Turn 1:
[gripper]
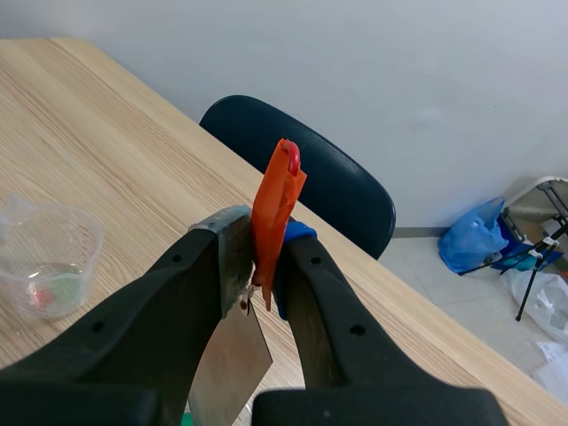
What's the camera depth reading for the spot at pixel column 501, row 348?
About 64.1 in from the camera.
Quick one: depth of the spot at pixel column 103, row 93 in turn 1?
Around 25.6 in.
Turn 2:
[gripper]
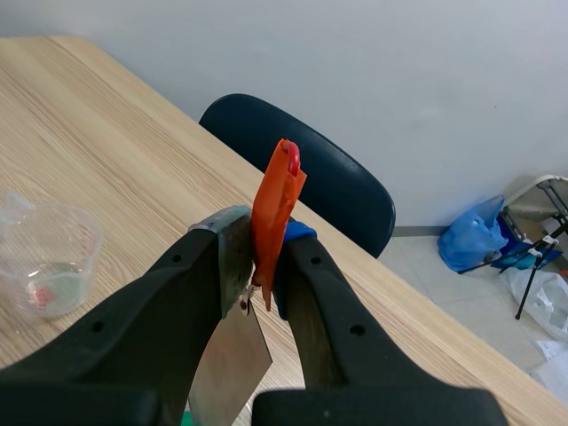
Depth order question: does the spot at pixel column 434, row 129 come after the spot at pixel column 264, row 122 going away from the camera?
yes
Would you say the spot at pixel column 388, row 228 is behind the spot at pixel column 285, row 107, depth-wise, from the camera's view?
no
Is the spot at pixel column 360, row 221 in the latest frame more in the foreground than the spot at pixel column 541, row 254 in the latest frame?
yes
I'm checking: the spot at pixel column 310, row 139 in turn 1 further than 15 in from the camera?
yes
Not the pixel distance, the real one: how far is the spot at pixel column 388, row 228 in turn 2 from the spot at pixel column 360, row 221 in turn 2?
Best guess: 2.1 in.
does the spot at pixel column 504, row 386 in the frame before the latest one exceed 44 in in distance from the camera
no
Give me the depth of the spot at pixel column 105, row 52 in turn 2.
31.3 in from the camera.
